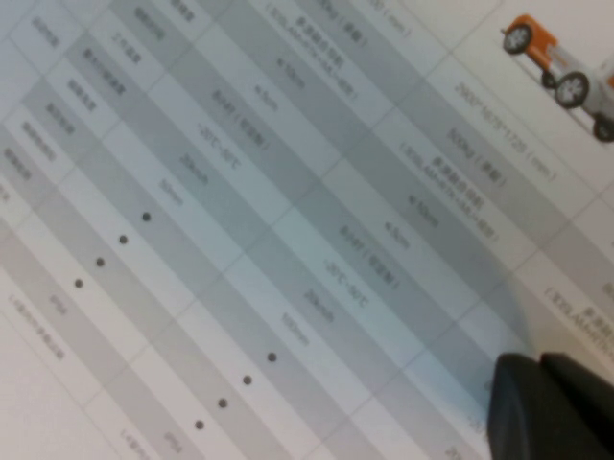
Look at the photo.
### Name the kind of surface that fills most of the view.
A page with a printed table

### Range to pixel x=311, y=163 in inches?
5.2 in

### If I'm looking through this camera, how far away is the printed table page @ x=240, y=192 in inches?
5.3 in

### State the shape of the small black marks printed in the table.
The small black marks are round dots.

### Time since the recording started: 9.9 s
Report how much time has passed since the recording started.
9.9 s have passed since the recording started.

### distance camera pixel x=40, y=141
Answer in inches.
5.7 in

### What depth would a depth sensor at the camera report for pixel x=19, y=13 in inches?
5.8 in

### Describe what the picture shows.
A tilted close-up of a printed specification table with grey and white bands, Chinese text and black dots, with part of an orange wheeled vehicle pictured at the upper right and a dark object at the lower right.

